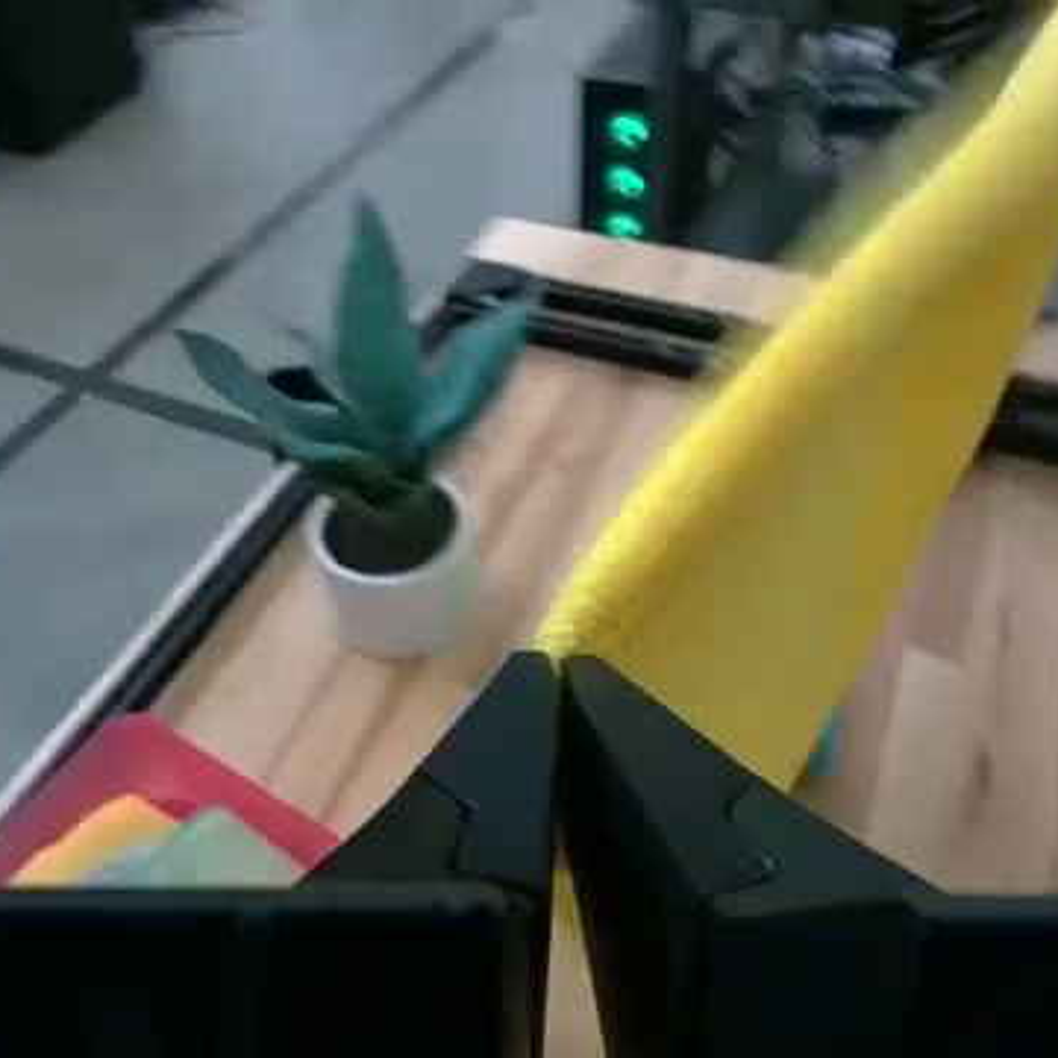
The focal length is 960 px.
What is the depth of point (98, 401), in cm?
225.0
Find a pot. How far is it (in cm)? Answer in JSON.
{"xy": [404, 612], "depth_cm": 57.0}
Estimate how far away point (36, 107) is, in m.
3.032
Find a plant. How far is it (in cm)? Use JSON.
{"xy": [371, 442], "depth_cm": 52.6}
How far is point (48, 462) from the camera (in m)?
2.102
